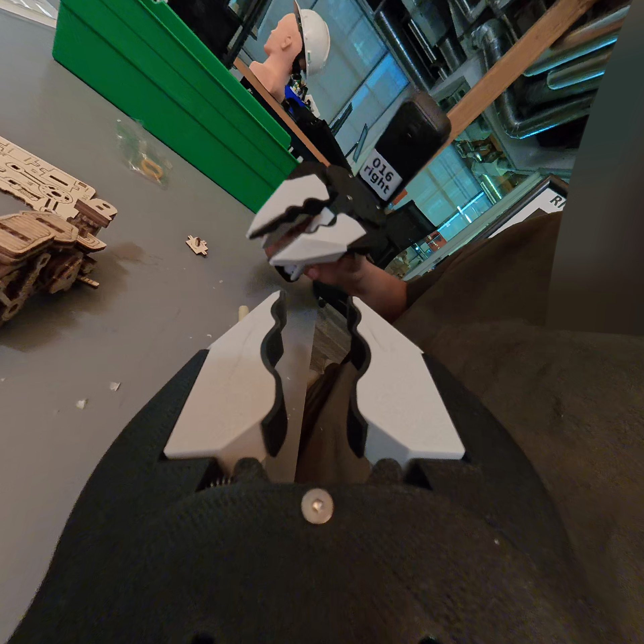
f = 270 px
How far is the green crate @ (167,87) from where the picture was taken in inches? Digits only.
12.0

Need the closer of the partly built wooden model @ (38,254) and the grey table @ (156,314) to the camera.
partly built wooden model

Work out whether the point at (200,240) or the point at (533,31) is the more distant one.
point at (533,31)

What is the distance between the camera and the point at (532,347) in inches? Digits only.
8.0

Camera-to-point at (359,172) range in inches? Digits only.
10.5

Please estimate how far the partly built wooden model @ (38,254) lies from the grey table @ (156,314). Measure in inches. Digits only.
3.0

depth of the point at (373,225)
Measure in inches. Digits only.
9.7

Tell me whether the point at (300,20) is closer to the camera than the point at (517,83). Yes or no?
Yes.

